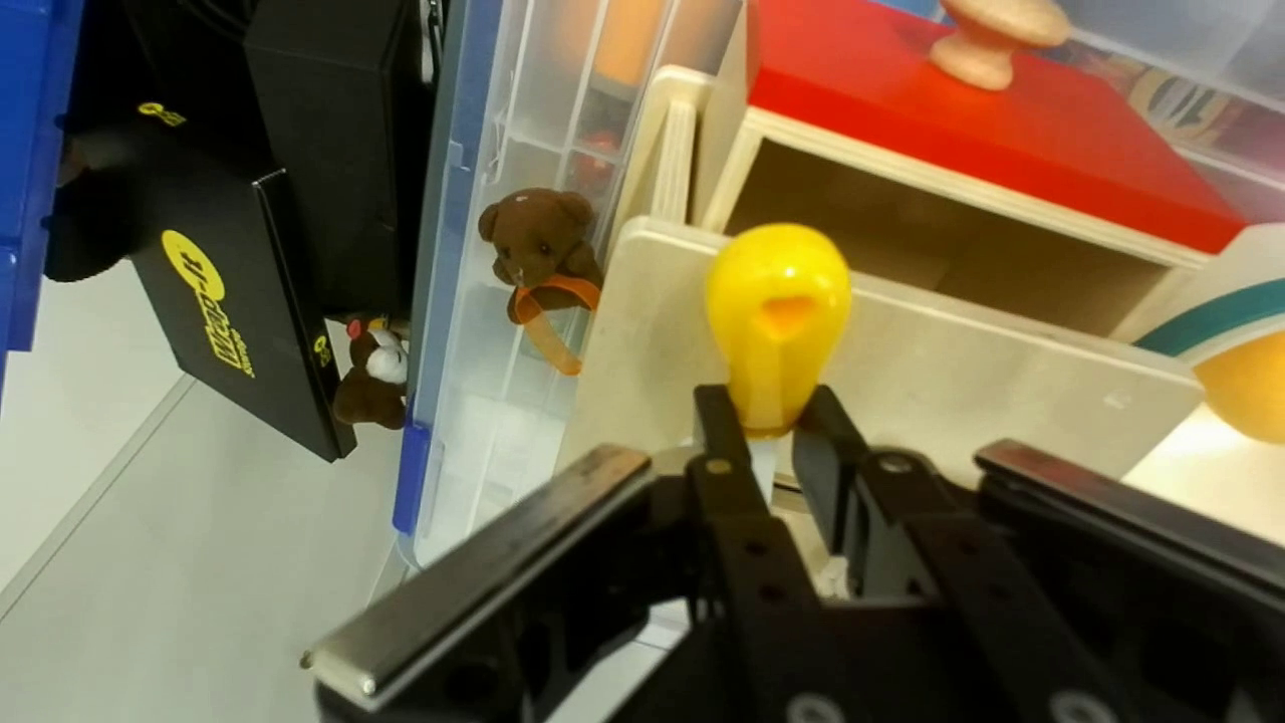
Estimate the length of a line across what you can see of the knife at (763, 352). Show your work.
True size ~ 2.5 cm
Opposite edges: (710, 329), (820, 377)
Apparent size = sqrt((820 - 710)**2 + (377 - 329)**2) = 120 px
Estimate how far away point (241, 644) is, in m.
0.978
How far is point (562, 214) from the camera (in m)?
0.270
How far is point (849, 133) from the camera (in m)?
0.157
